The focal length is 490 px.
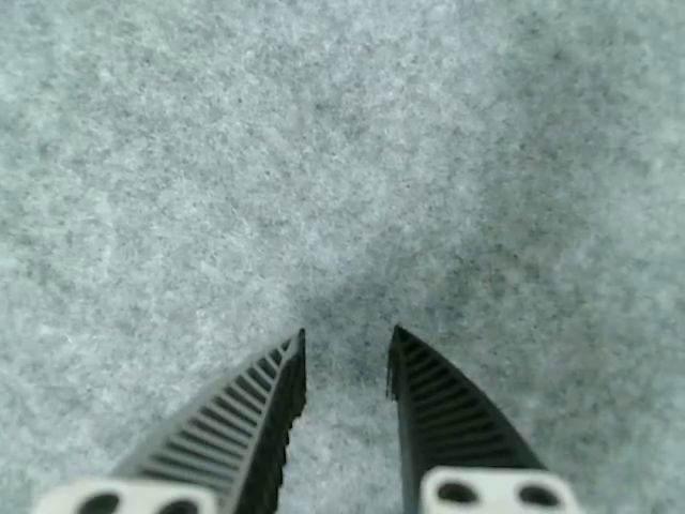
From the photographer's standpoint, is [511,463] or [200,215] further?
[200,215]

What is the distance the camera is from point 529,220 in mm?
135

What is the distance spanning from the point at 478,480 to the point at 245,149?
0.093m

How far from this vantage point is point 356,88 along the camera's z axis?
0.416 ft

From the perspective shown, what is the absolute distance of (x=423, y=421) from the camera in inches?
3.54

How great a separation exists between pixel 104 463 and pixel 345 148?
4.29 inches

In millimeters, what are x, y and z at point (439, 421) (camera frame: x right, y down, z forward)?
(20, 31, 89)

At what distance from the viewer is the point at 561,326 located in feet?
0.458

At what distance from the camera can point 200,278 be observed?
13.1 cm

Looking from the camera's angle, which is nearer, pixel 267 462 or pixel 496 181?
pixel 267 462

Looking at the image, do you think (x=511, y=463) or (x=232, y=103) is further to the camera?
(x=232, y=103)

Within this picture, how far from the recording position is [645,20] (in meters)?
0.131

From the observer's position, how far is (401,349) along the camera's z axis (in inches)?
4.41

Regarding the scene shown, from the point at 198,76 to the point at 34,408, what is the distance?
99mm

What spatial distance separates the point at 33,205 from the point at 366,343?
0.094 m

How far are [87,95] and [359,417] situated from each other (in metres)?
0.111

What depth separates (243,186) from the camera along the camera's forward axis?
0.128m

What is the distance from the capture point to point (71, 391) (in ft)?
0.433

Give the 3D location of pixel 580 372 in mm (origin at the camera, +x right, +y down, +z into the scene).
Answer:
(72, 35, 142)

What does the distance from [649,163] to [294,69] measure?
10.1cm

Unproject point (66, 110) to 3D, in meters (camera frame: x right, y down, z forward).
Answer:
(-0.066, -0.035, 0.122)
